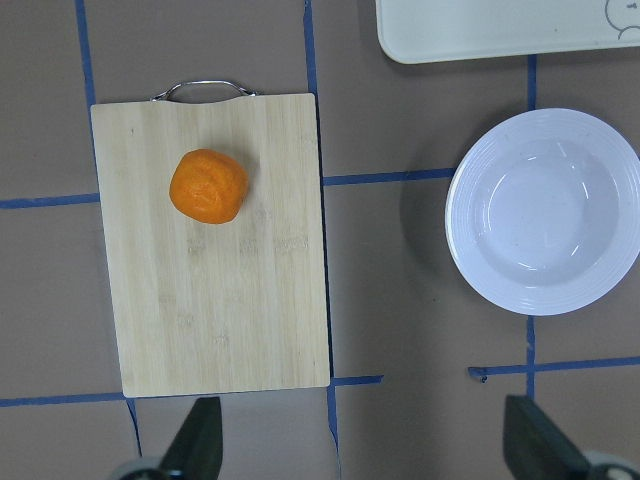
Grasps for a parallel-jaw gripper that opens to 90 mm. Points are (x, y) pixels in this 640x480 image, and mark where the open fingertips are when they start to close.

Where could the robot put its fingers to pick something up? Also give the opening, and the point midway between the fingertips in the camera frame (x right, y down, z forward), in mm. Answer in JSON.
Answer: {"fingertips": [[168, 170], [253, 202]], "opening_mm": 90, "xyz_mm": [-113, -56, 468]}

